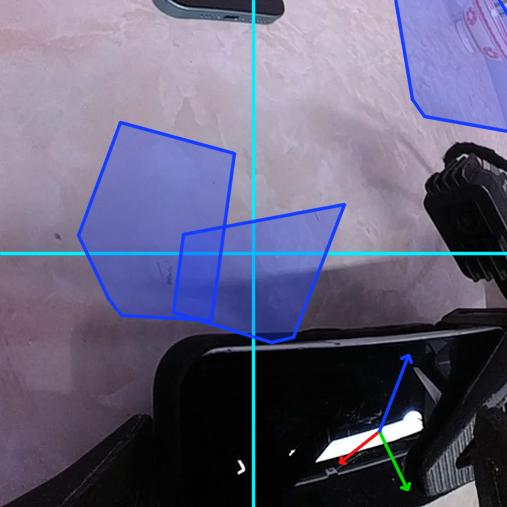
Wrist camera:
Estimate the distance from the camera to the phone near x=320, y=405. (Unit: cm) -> 10.2
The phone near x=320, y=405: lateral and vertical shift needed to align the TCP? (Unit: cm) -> 0.2 right, 0.2 up
